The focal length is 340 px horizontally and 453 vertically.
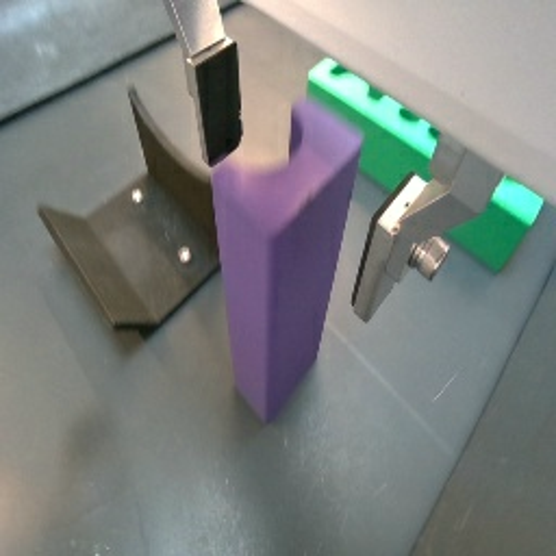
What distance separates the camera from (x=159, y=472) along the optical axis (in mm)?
224

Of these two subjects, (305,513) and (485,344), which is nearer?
(305,513)

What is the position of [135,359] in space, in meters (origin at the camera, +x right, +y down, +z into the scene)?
(-0.105, 0.047, 0.260)

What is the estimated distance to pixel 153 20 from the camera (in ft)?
1.512

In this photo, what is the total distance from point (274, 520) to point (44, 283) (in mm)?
239

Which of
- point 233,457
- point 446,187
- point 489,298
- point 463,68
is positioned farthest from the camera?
point 489,298

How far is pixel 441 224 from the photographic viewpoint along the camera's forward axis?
0.328ft

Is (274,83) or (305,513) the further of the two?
(274,83)

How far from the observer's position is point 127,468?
225 millimetres

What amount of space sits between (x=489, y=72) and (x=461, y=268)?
281 millimetres

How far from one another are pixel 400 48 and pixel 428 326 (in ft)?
0.791

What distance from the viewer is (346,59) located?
3.14 inches

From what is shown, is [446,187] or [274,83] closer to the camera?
[446,187]

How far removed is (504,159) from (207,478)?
21.6 centimetres

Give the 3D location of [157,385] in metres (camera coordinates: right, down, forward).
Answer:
(-0.085, 0.060, 0.251)

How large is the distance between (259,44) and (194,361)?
36.9 cm

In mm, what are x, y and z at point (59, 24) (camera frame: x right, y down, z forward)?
(-258, -231, 409)

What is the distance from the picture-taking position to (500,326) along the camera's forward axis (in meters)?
0.280

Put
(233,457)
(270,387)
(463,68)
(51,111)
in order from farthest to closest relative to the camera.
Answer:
1. (51,111)
2. (233,457)
3. (270,387)
4. (463,68)

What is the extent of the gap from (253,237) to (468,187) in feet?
0.233

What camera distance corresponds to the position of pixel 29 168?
0.354 metres

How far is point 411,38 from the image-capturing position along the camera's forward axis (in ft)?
0.223

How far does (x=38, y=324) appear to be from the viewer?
0.271m
